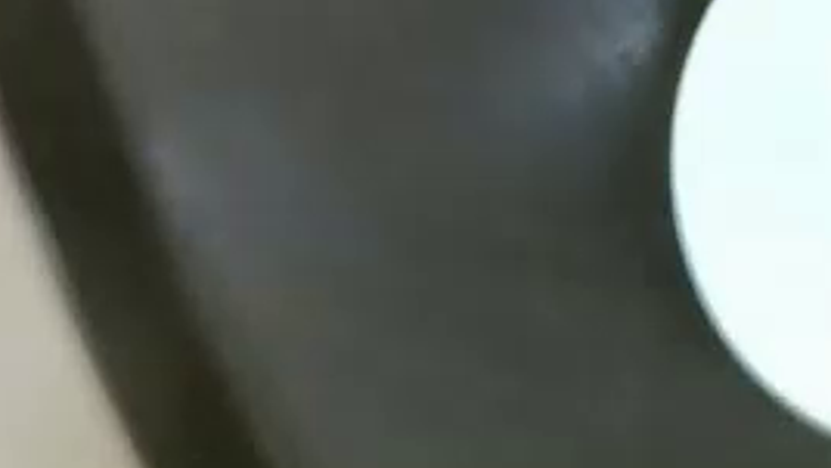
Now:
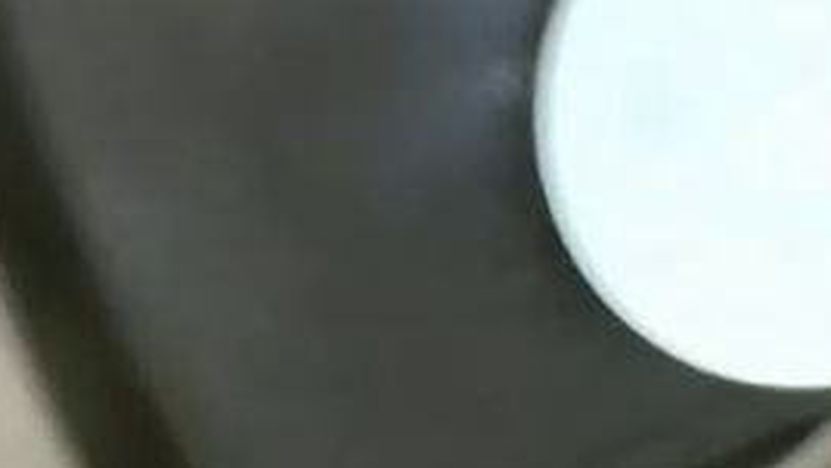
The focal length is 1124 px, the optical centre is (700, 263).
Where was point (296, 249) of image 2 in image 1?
[397, 264]
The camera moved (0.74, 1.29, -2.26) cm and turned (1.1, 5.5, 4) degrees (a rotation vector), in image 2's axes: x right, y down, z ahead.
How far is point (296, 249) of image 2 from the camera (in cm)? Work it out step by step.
Match in image 1: (397, 264)
Lens distortion: too large to triangulate
Depth: about 24.3 cm
